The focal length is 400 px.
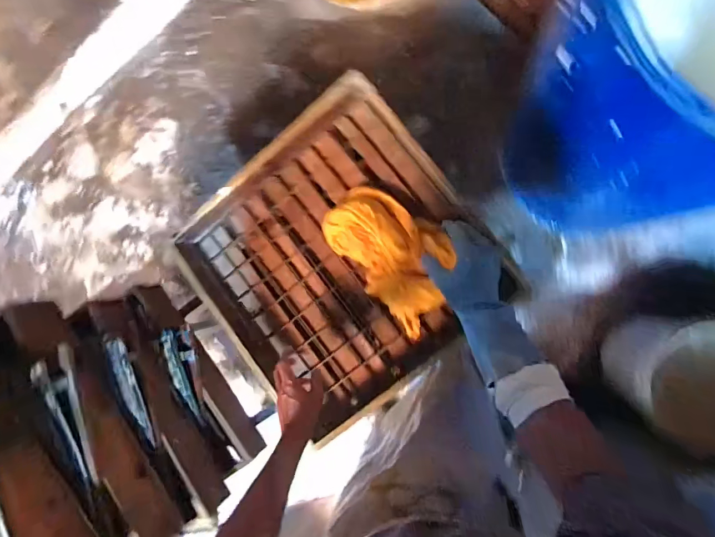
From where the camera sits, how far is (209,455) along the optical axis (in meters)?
0.997

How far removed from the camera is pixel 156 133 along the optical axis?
1.819 meters

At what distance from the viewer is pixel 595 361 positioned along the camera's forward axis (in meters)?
1.315

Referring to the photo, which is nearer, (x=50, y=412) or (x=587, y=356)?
(x=50, y=412)

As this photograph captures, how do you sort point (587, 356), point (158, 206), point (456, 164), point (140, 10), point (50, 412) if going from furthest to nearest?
1. point (140, 10)
2. point (158, 206)
3. point (456, 164)
4. point (587, 356)
5. point (50, 412)

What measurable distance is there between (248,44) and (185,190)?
2.220ft

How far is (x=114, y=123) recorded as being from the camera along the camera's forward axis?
180.3 cm

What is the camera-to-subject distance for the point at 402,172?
863 mm

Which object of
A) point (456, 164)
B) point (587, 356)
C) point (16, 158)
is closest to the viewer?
point (587, 356)

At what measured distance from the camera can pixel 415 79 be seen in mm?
1696

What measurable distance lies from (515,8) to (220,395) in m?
1.506

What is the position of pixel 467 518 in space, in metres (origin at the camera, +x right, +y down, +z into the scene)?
(0.164, 0.374, 0.598)

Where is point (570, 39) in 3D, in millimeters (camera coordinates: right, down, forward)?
(346, -369, 645)

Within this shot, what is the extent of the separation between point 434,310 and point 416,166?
0.305m

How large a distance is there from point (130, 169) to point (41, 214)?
520mm

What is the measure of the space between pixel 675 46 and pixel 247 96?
140.8cm

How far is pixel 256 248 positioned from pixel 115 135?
1.362 m

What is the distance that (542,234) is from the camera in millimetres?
1346

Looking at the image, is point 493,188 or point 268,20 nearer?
point 493,188

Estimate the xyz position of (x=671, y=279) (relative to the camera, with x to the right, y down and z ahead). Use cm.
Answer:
(98.5, 3.5, 124.3)

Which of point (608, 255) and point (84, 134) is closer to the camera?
point (608, 255)

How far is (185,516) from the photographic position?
85.8 cm

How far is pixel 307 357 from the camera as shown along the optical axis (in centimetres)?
90.6
